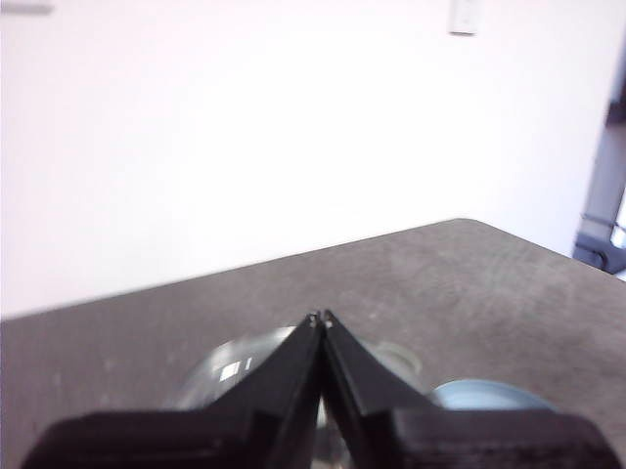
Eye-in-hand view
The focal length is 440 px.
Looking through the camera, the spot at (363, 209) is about 1073 mm away.
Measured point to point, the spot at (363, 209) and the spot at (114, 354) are 633 mm apart.
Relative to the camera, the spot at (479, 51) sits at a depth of 1072 mm.
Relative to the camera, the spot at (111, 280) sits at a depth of 802 mm.
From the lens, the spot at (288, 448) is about 80 mm away.
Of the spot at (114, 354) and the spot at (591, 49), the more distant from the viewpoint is the spot at (591, 49).
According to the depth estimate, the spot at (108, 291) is 805 mm from the camera.
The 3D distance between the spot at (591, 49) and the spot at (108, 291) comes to 1412 mm.
